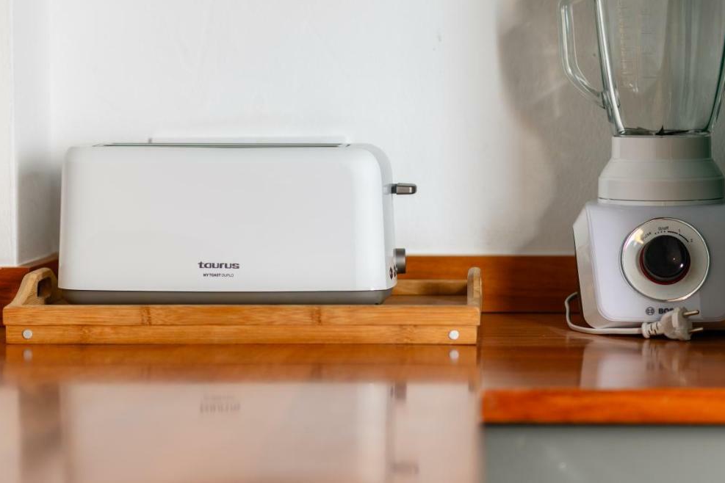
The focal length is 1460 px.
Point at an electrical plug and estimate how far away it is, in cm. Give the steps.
Position in the image: (672, 325)
Opposite edges: (642, 330), (703, 327)
Size in the image = sqrt((703 - 642)^2 + (330 - 327)^2) = 61 px
Real size ≈ 6.2 cm
Distance from the camera = focal length * real size / size in the image = 1460 * 6.2 / 61 = 148.4 cm
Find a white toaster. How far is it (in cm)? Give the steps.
Position in the image: (228, 224)
Opposite edges: (62, 222), (391, 224)
Size in the image = sqrt((391 - 62)^2 + (224 - 222)^2) = 329 px
Real size ≈ 34.0 cm
Distance from the camera = focal length * real size / size in the image = 1460 * 34.0 / 329 = 150.9 cm
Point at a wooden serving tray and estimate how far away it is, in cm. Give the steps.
Position in the image: (250, 321)
Opposite edges: (5, 321), (480, 317)
Size in the image = sqrt((480 - 5)^2 + (321 - 317)^2) = 475 px
Real size ≈ 48.5 cm
Distance from the camera = focal length * real size / size in the image = 1460 * 48.5 / 475 = 149.1 cm
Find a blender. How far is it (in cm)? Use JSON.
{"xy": [661, 140], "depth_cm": 150.6}
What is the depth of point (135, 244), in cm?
150.5
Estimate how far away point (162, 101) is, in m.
1.665
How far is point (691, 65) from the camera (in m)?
1.574
